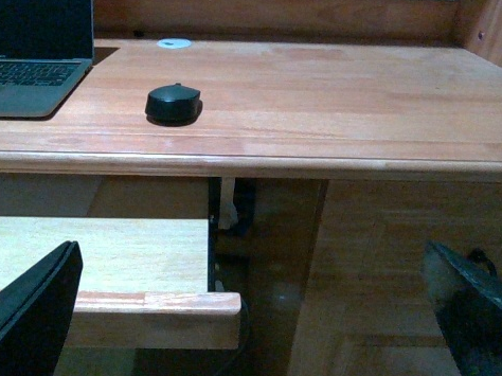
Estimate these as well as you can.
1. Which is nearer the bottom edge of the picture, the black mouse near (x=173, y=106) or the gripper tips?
the gripper tips
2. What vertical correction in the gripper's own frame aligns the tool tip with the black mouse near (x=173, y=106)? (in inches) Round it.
4 inches down
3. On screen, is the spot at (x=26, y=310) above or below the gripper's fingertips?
below
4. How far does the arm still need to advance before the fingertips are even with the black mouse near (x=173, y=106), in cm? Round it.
36 centimetres
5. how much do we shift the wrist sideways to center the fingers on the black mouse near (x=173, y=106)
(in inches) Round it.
2 inches to the left
